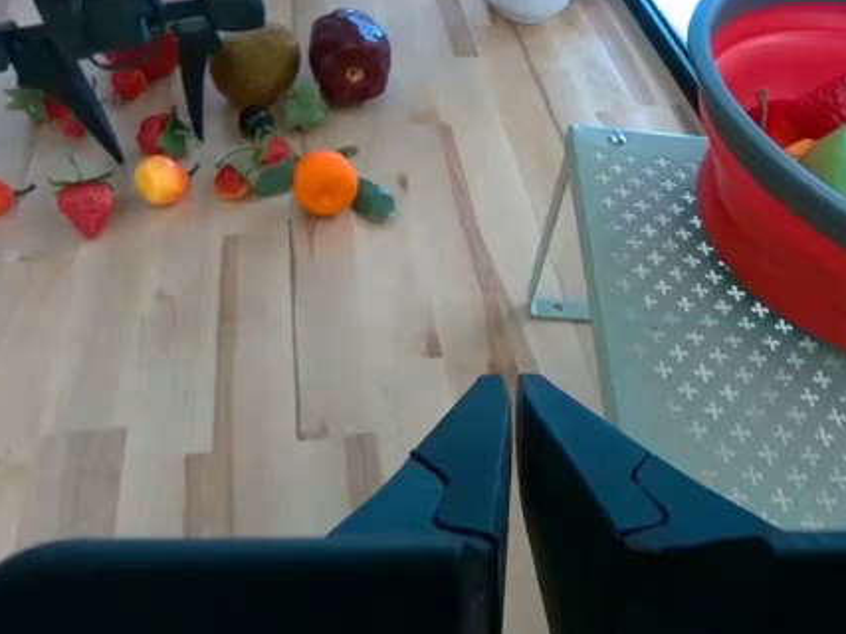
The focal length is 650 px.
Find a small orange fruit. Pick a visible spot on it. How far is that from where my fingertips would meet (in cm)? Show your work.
Where the fingertips would meet: pixel (523, 411), depth ≈ 10.9 cm
Small orange fruit: pixel (323, 177), depth ≈ 42.3 cm
Ahead = object depth − fingertip depth = 42.3 − 10.9 = 31.4 cm
Right of the fingertips ≈ -10.0 cm
Down from the fingertips ≈ -10.0 cm
Distance = √(ahead² + right² + down²) = √(31.4² + (-10.0)² + (-10.0)²) = 34.4 cm
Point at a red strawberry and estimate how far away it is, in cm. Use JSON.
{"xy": [839, 102], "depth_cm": 27.6}
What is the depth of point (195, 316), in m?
0.387
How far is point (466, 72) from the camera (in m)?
0.574
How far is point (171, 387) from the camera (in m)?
0.357
